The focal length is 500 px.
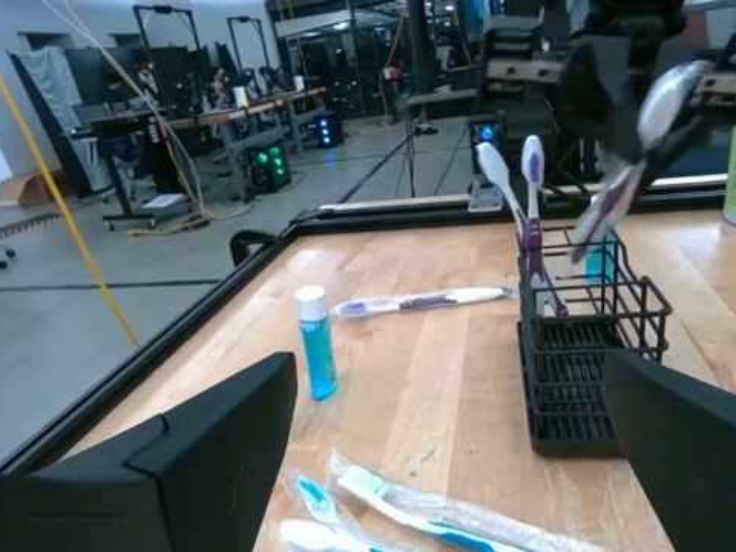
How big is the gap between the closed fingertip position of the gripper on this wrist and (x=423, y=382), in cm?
31.0

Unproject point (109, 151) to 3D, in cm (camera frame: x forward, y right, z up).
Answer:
(437.7, -219.7, 106.7)

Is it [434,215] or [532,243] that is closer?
[532,243]

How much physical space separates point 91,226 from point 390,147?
2964 millimetres

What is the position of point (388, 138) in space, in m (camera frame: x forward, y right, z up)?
(5.166, 0.223, 1.425)

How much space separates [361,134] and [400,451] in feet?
18.041

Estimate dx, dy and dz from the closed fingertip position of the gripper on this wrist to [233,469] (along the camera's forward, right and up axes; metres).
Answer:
(-0.030, -0.038, -0.010)

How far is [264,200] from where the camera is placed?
15.413 ft

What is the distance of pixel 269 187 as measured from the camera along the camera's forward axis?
15.928 ft

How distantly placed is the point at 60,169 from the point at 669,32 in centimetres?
633.3

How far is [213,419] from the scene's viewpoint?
7.4 centimetres

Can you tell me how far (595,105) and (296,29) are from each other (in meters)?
5.433

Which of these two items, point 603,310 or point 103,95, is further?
point 103,95

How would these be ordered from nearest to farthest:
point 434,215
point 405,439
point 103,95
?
1. point 405,439
2. point 434,215
3. point 103,95

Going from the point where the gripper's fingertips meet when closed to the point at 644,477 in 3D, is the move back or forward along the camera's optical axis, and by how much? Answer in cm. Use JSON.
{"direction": "back", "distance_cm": 2.1}

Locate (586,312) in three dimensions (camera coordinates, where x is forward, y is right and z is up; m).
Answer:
(0.461, 0.210, -0.035)

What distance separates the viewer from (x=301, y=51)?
16.917ft

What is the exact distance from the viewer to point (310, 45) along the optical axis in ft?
16.847

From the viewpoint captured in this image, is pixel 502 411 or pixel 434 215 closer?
pixel 502 411

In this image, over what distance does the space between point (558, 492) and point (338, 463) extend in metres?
0.143

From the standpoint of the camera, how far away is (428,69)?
4.338 feet

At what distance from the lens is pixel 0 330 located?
112.71 inches

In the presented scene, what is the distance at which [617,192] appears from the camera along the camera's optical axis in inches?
10.87

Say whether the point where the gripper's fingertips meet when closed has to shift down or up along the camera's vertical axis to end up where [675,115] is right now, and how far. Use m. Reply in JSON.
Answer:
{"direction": "up", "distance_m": 0.117}

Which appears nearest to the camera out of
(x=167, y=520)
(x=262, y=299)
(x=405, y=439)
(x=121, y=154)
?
(x=167, y=520)

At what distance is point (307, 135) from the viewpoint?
5.422m

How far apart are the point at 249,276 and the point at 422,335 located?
0.298m
